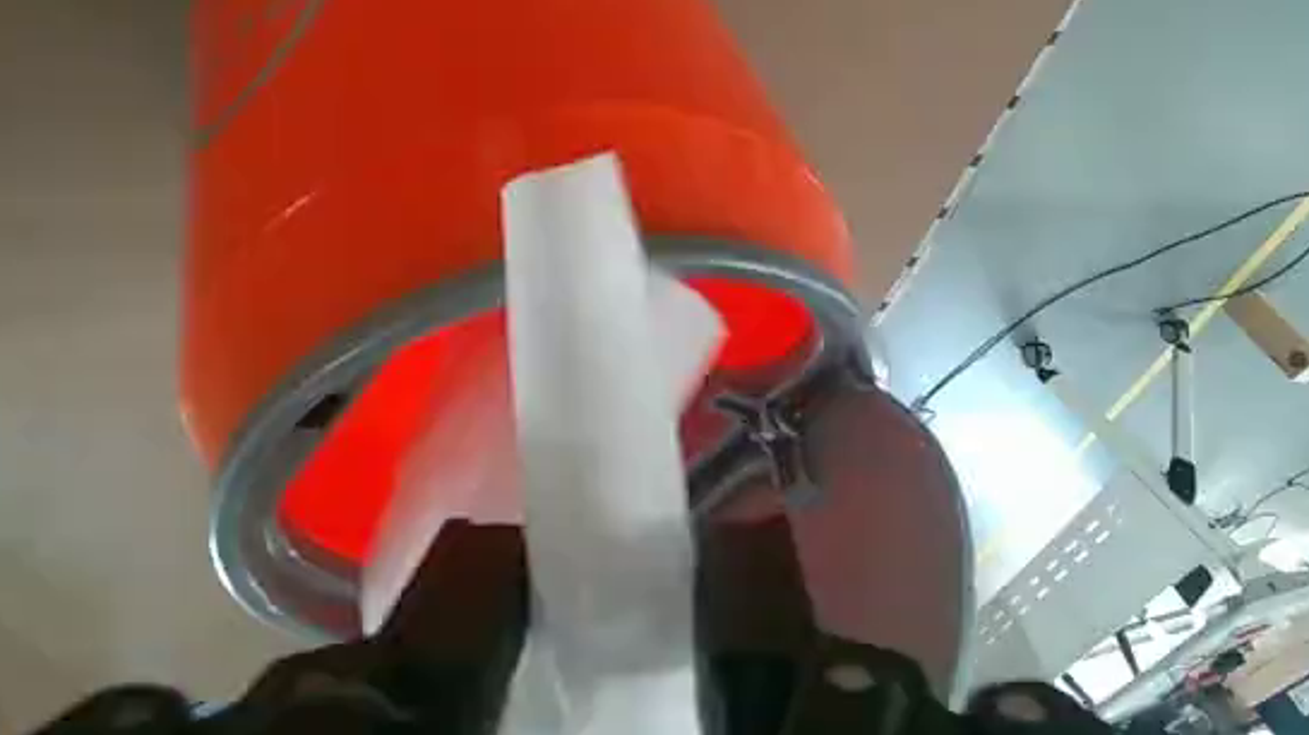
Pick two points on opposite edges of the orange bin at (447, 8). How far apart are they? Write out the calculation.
Actual span ~ 15.4 cm
Opposite edges: (183, 320), (716, 18)
Span in pixels = sqrt((716 - 183)**2 + (320 - 18)**2) = 613 px
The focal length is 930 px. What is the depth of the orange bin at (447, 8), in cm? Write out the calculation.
Distance = focal length * actual span / span in pixels = 930 * 15.4 / 613 = 23.4 cm
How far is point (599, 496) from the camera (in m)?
0.137
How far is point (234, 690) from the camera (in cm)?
65.2
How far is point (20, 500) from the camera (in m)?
0.457
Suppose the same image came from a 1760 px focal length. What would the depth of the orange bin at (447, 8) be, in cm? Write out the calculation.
Distance = focal length * actual span / span in pixels = 1760 * 15.4 / 613 = 44.2 cm
